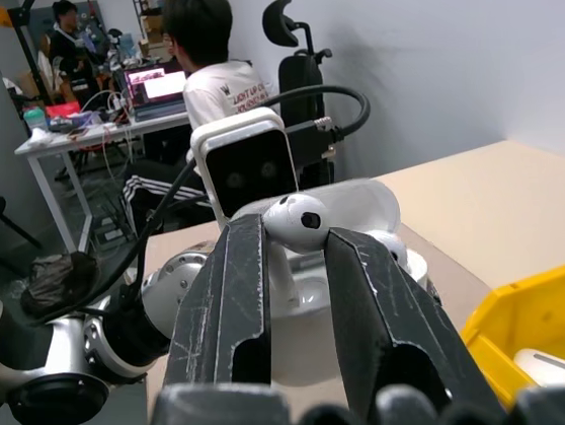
1. What depth would a depth sensor at the camera report for pixel 258,95?
133cm
2. What depth would a depth sensor at the camera report for pixel 59,344?
29cm
3. What depth would a depth sensor at the camera report for the earbud located at 294,220?
10cm
4. What depth would a depth sensor at the camera report for pixel 339,349?
8cm
5. What depth would a depth sensor at the camera report for pixel 127,335?
28cm
6. What depth would a depth sensor at the camera report for pixel 198,113?
124cm
7. camera to pixel 10,368 distance pls
26cm
